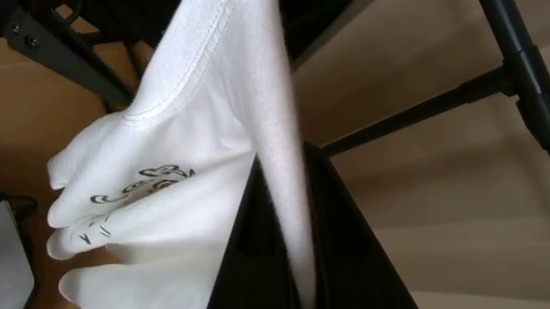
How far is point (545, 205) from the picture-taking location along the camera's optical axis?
0.500 meters

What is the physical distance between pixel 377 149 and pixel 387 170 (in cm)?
4.9

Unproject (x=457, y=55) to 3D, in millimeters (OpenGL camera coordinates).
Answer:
(287, 154, -530)

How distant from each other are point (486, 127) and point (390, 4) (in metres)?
0.260

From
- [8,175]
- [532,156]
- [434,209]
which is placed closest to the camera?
[532,156]

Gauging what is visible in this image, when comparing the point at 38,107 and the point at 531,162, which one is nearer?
the point at 531,162

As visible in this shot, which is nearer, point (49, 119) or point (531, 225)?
point (531, 225)

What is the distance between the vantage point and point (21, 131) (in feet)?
3.248

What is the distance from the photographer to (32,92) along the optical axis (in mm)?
1033

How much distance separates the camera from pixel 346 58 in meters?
0.702

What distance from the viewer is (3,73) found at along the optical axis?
3.285 feet

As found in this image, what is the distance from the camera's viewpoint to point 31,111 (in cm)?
101.7

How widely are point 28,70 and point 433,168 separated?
3.919ft

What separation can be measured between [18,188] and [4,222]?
255mm

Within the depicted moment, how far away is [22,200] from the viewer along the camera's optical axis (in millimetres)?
790

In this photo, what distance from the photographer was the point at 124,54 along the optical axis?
4.010 ft

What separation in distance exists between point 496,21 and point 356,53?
39.3cm

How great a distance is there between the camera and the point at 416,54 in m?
0.581

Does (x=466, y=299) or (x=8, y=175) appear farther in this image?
(x=8, y=175)

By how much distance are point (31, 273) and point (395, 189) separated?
0.855 metres

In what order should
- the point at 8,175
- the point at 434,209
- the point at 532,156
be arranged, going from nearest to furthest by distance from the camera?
the point at 532,156 < the point at 434,209 < the point at 8,175

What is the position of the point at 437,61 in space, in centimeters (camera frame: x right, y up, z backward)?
(26.8, 15.2, -55.8)

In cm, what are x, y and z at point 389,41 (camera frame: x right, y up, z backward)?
(20.7, 20.4, -61.3)
